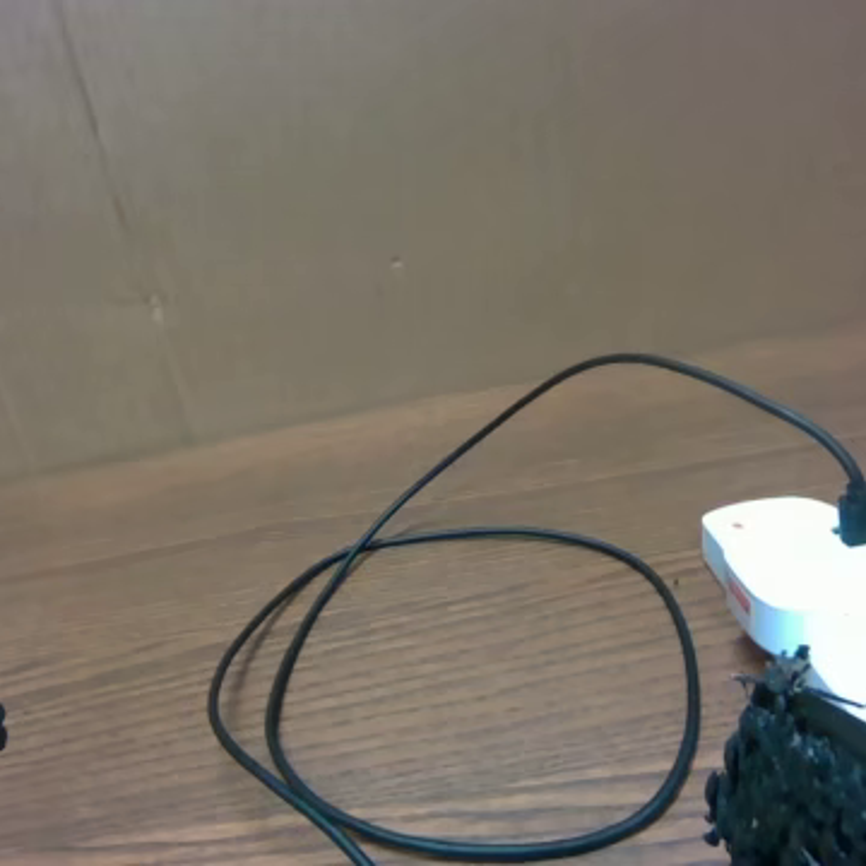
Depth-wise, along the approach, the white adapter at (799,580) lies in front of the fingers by 17.0cm.
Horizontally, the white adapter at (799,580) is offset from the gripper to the right.
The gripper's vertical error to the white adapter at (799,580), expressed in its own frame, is 10.1cm down.
